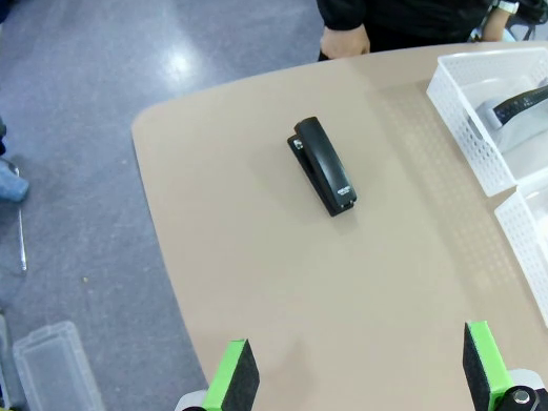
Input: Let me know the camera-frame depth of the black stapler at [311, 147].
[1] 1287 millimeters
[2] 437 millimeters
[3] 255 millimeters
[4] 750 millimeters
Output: [2] 437 millimeters
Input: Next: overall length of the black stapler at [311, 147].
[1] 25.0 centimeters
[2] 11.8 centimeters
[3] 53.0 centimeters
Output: [2] 11.8 centimeters
